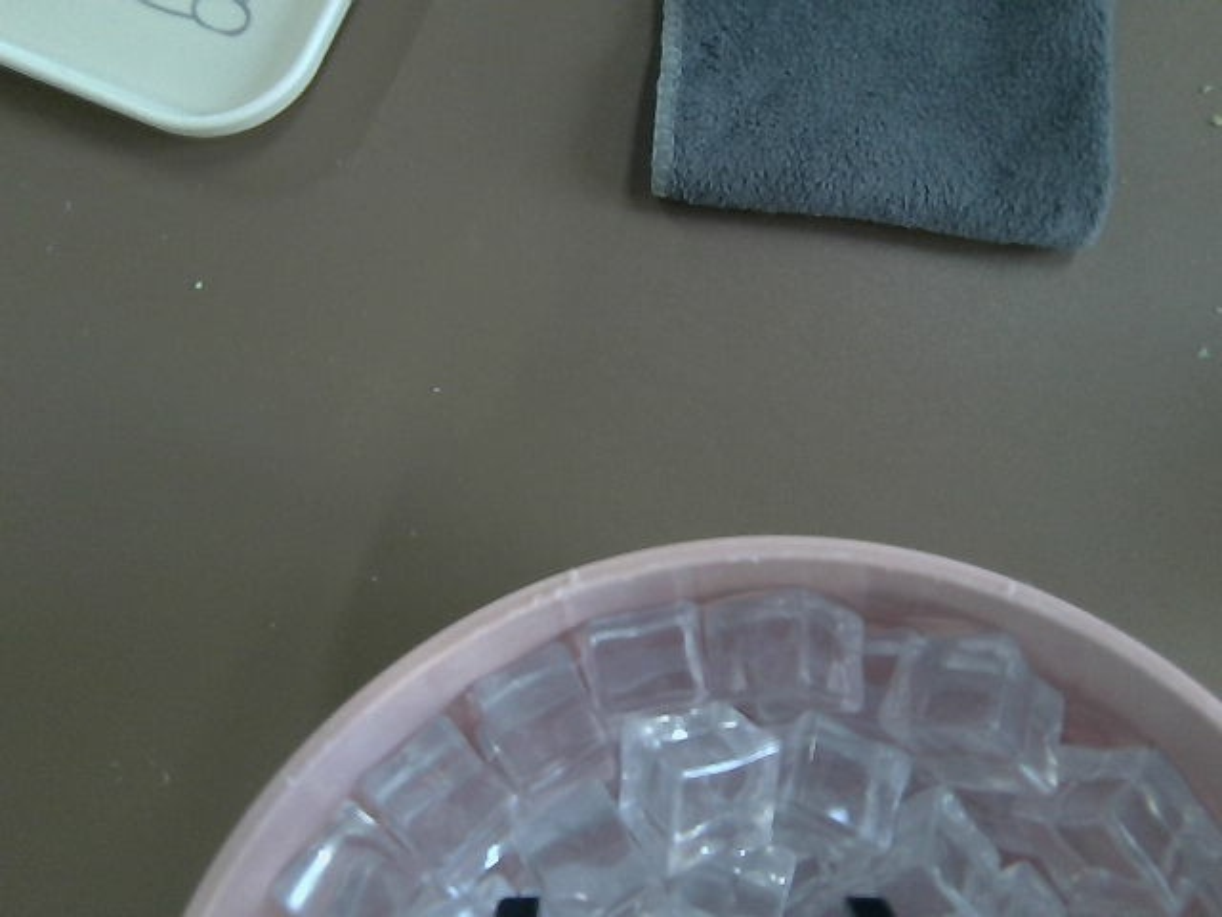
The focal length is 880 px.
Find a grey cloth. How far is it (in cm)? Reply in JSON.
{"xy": [940, 115], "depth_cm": 24.1}
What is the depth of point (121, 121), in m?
0.26
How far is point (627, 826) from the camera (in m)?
0.18
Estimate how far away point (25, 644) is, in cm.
23.8
